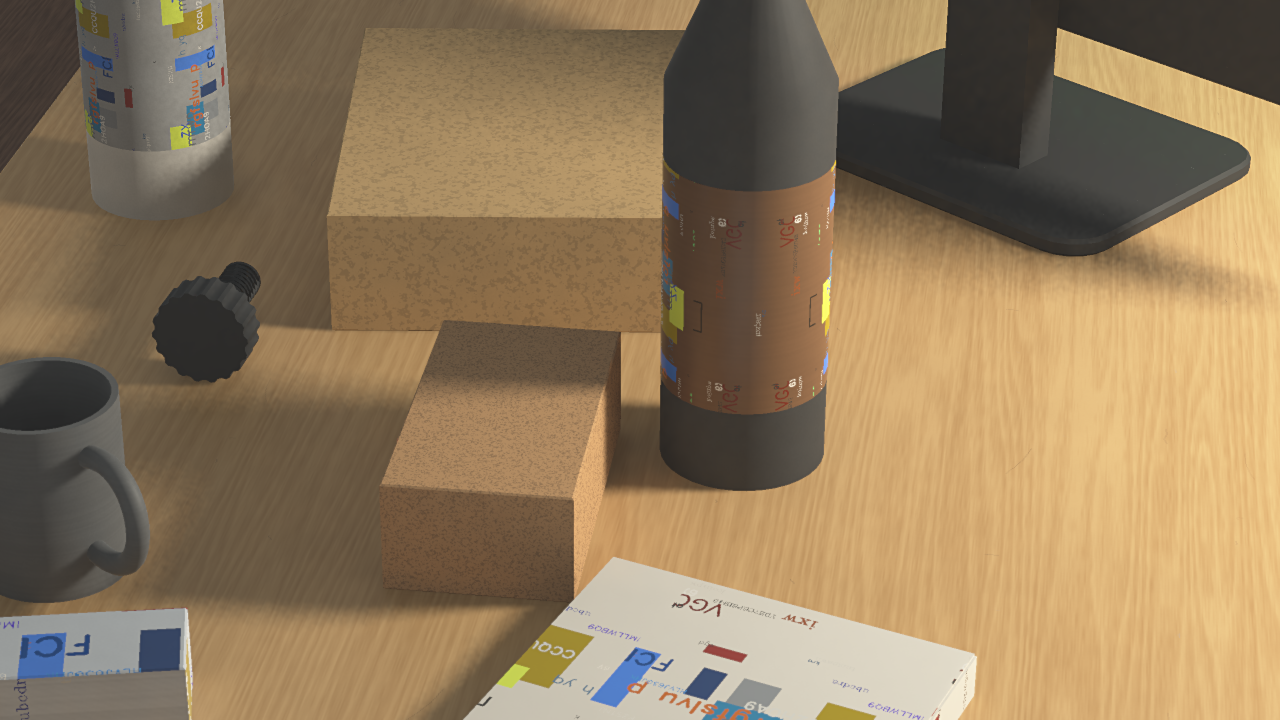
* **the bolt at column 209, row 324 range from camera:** 148cm
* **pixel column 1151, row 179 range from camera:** 168cm
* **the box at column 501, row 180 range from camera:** 155cm
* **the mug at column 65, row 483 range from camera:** 130cm
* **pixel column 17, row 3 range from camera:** 378cm
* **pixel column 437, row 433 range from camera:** 135cm
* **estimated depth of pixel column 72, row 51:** 366cm
